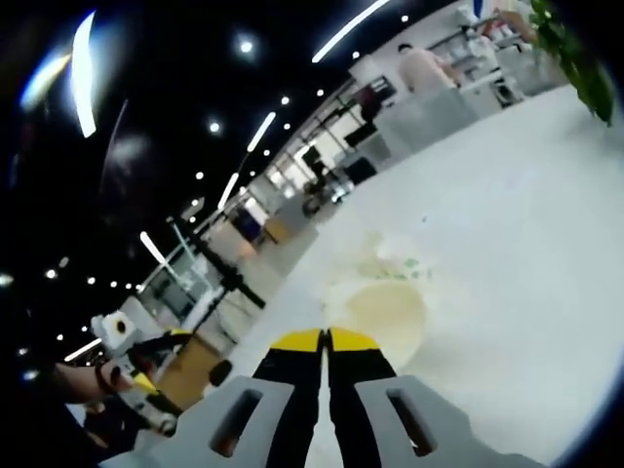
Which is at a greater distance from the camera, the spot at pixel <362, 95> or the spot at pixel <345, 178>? The spot at pixel <345, 178>.
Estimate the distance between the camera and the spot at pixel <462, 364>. About 0.5ft.
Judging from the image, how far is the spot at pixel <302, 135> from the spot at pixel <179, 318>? About 20.0ft.
